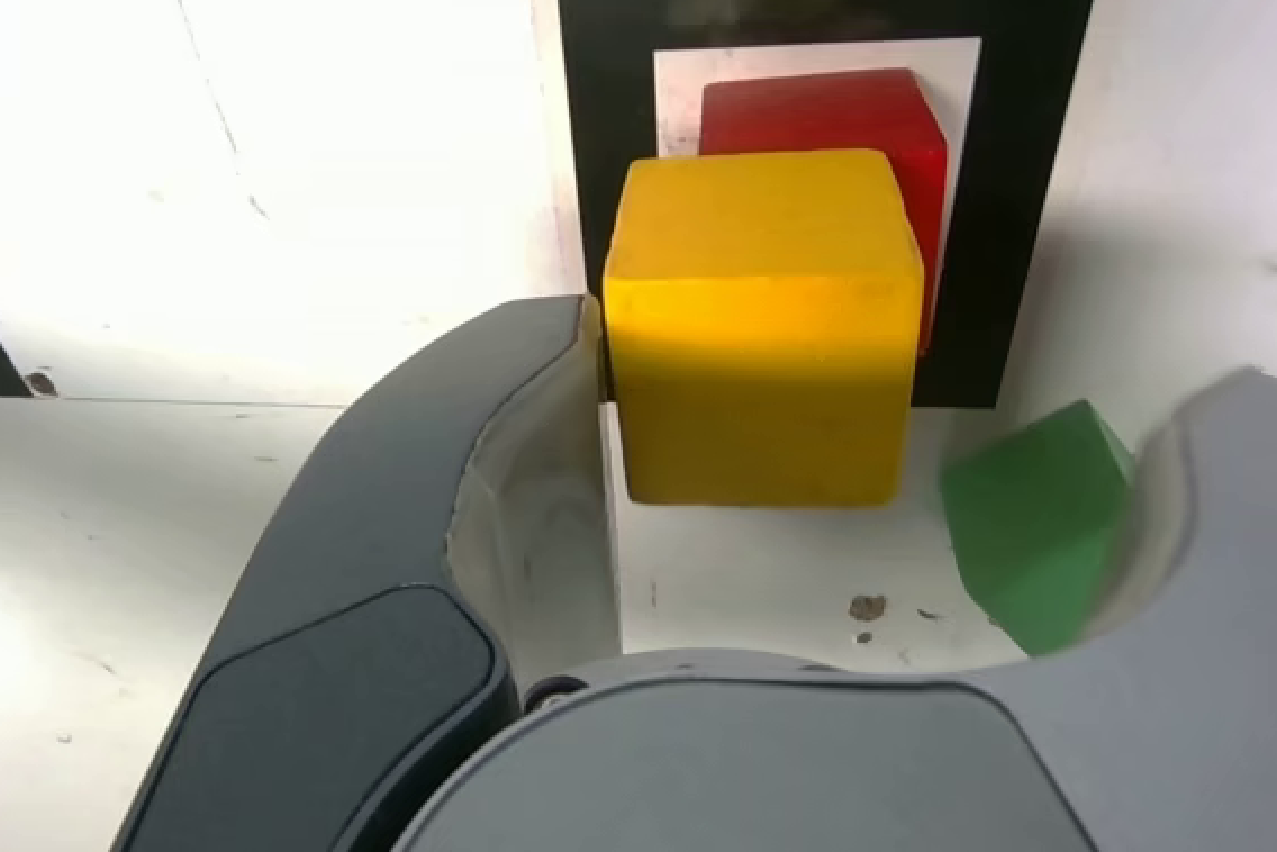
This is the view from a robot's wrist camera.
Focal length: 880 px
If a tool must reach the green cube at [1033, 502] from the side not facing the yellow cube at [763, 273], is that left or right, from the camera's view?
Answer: right
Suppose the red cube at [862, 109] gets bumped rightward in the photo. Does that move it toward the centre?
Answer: no
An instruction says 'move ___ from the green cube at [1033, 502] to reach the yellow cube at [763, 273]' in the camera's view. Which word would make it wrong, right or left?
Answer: right
